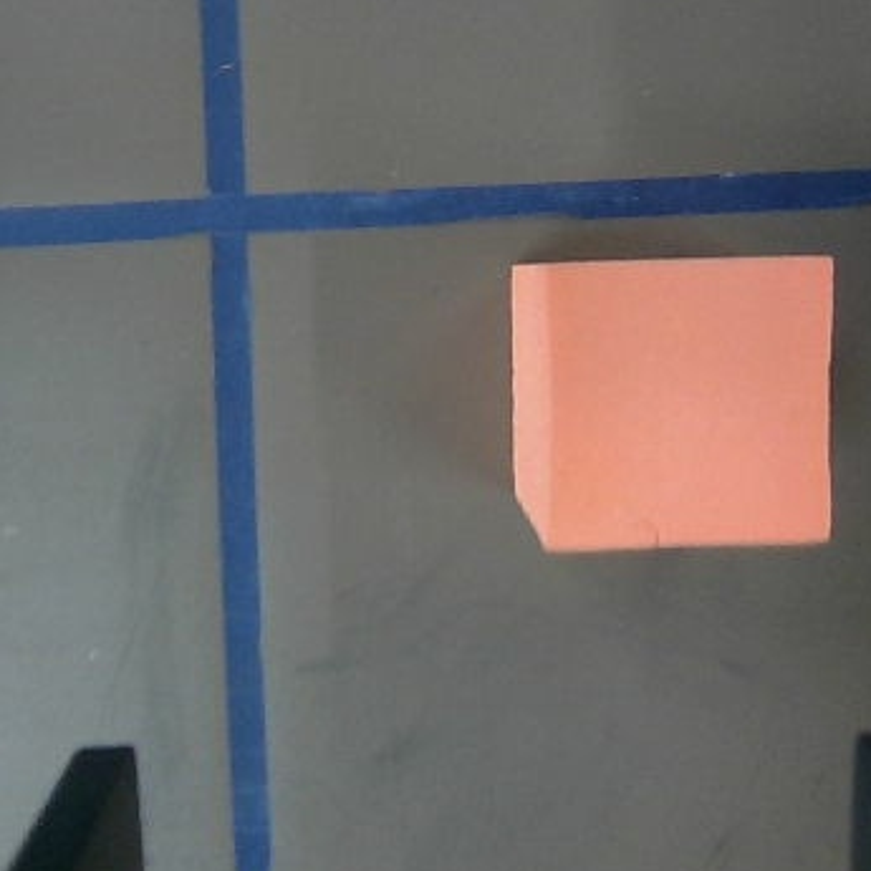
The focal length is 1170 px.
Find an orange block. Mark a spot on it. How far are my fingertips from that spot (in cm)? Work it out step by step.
Where the fingertips would meet: pixel (488, 767), depth ≈ 16.0 cm
Orange block: pixel (667, 377), depth ≈ 24.2 cm
Forward = object depth - fingertip depth = 24.2 - 16.0 = 8.2 cm
Right of the fingertips ≈ 4.3 cm
Down from the fingertips ≈ -5.1 cm
Straight-line distance = √(forward² + right² + down²) = √(8.2² + 4.3² + (-5.1)²) = 10.6 cm
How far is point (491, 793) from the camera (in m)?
0.310
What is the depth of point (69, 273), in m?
0.299
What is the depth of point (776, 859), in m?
0.311
